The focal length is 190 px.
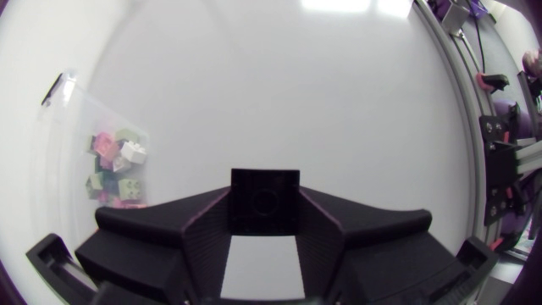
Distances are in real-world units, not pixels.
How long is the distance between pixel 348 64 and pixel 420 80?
12.2 centimetres

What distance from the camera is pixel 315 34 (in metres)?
0.263

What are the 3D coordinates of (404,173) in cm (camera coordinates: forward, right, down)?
(18.8, 17.5, 4.3)

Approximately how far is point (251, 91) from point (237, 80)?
3.1 centimetres

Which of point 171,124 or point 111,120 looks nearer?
point 111,120

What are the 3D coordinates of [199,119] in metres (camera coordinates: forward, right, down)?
(0.265, -0.091, -0.028)

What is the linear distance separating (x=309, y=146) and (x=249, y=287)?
0.197 metres

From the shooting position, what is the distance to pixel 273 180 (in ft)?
0.301

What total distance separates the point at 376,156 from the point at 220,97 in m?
0.223

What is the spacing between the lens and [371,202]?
0.624ft

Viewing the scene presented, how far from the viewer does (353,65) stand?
0.237m

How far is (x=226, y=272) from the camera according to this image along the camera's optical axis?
0.202 metres

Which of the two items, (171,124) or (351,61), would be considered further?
(171,124)

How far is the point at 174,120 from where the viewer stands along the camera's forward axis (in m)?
0.274

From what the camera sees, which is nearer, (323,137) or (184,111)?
(323,137)

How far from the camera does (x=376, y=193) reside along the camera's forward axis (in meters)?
0.191

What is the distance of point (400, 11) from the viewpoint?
24.4 cm
